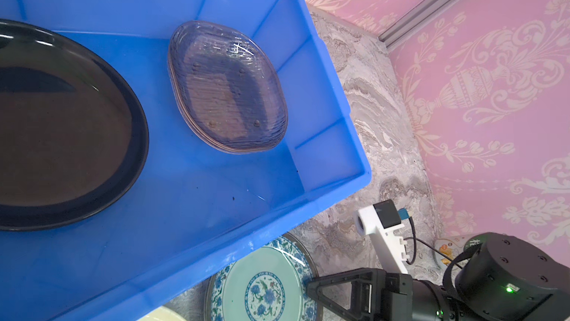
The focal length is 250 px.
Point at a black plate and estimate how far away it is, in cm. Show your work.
Position in the image: (28, 128)
Edge pixels: (28, 24), (28, 230)
Size in the image = 230 - 24 = 206 px
Real size ≈ 14.4 cm
Distance = focal length * real size / size in the image = 250 * 14.4 / 206 = 17.5 cm
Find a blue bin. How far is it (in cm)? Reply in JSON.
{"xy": [16, 300], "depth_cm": 17.0}
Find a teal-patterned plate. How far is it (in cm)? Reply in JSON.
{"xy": [263, 318], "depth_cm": 27.3}
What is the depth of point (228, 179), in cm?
28.5
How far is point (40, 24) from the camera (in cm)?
20.9
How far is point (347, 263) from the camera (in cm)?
37.3
